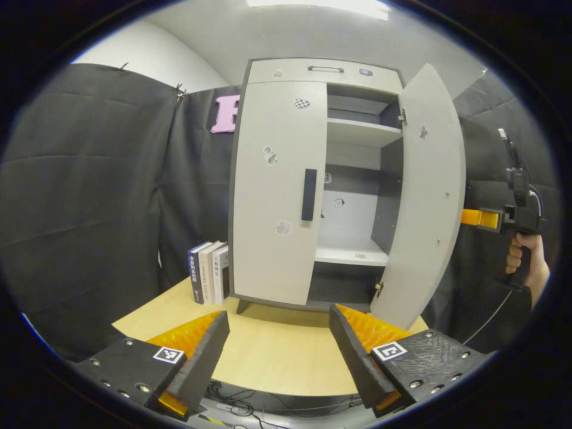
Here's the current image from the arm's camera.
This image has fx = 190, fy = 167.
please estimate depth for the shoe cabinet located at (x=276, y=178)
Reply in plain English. It's about 561 millimeters away.
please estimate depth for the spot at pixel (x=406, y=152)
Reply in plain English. It's about 474 millimeters away.
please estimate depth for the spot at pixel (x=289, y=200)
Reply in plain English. It's about 569 millimeters away.
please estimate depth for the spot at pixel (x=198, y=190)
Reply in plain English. It's about 1162 millimeters away.
